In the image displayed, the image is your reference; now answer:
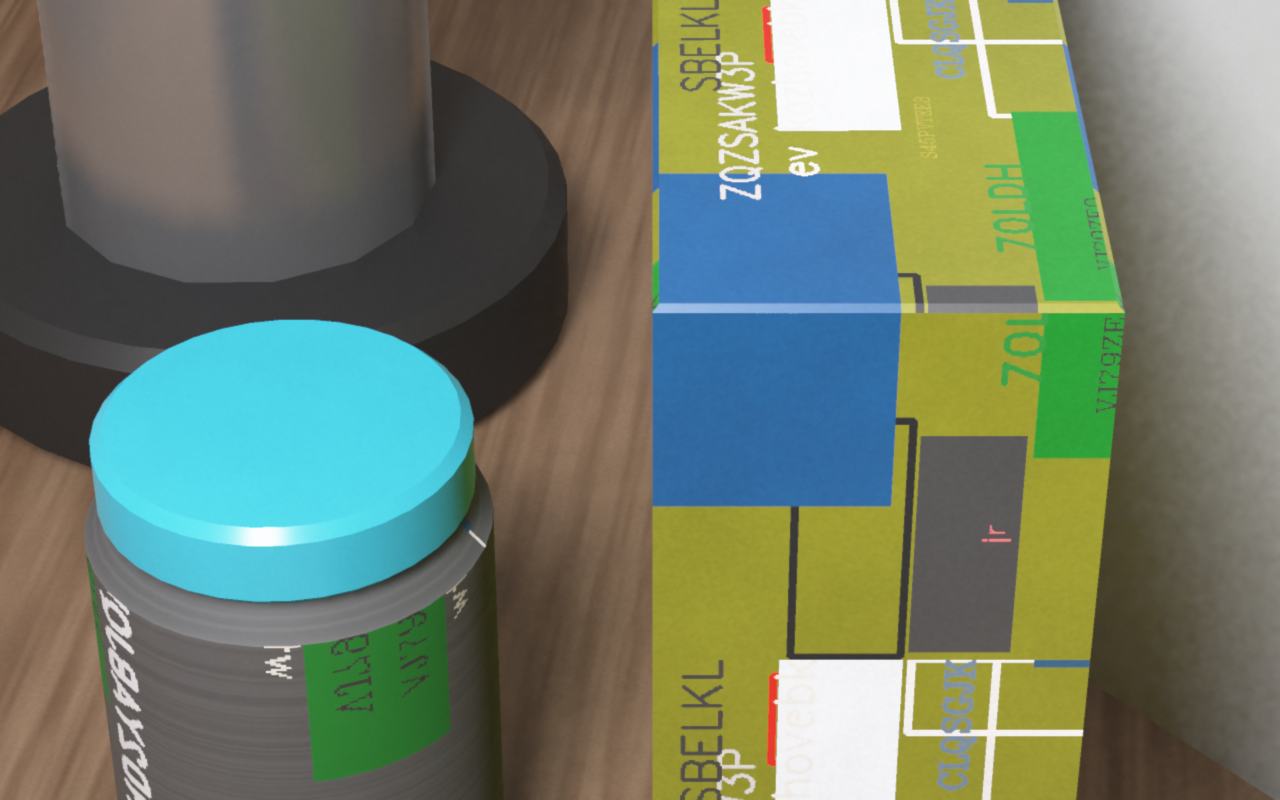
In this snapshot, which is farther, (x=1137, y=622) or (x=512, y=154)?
(x=512, y=154)

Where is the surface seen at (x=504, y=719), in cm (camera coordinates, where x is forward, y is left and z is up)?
(62.8, 2.6, -6.2)

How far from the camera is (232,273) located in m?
0.691

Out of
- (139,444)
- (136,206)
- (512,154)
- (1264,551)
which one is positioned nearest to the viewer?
(139,444)

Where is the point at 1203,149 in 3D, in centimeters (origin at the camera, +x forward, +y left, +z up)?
(55.6, -9.7, 4.3)

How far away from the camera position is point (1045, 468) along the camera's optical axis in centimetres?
38.7

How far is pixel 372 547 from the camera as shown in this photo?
506 mm

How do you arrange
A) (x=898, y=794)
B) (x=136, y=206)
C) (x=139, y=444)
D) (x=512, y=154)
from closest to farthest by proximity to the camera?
(x=898, y=794) < (x=139, y=444) < (x=136, y=206) < (x=512, y=154)

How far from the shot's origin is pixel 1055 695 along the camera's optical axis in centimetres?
40.7

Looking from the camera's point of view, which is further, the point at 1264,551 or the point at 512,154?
the point at 512,154

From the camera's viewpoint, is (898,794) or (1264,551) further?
(1264,551)

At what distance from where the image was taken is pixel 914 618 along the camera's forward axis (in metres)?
0.400

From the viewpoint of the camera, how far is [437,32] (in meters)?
0.855

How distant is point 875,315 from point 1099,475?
36mm

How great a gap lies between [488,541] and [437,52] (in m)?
0.336

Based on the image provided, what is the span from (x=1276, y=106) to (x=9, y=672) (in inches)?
10.75

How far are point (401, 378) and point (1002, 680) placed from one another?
15.8cm

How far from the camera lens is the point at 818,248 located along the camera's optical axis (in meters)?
0.384

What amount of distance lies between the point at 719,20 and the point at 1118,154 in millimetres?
160

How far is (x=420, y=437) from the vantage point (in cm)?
52.0

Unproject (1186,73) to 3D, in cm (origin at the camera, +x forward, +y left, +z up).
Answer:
(55.2, -9.4, 5.6)

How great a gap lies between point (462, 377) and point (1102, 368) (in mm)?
329

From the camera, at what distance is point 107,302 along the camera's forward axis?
686 millimetres
